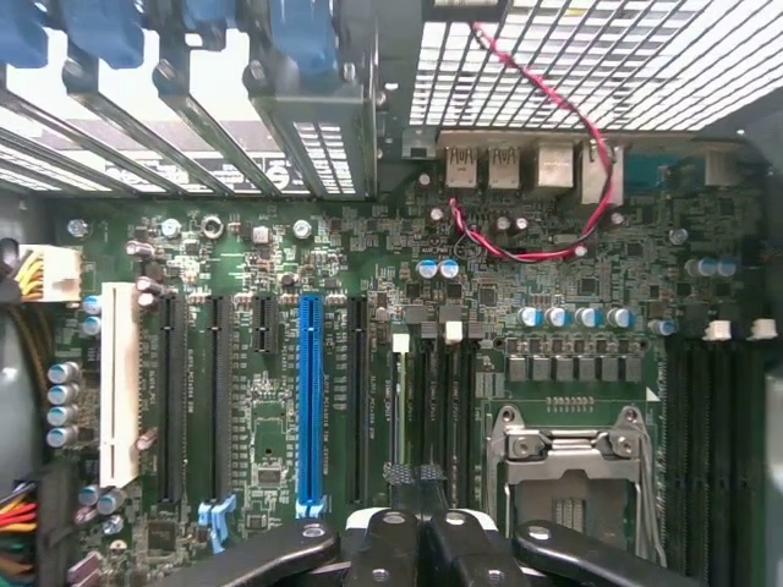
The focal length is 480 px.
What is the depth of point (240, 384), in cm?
21.8
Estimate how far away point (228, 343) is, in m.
0.21
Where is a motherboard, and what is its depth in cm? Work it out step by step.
Location: (333, 351)
Edge pixels: (83, 388), (665, 357)
Apparent span = √((665 − 83)² + (388 − 357)²) = 583 px
Real span ≈ 26.6 cm
Depth = focal length × real span ÷ apparent span = 480 × 26.6 ÷ 583 = 21.9 cm
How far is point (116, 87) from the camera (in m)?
0.11
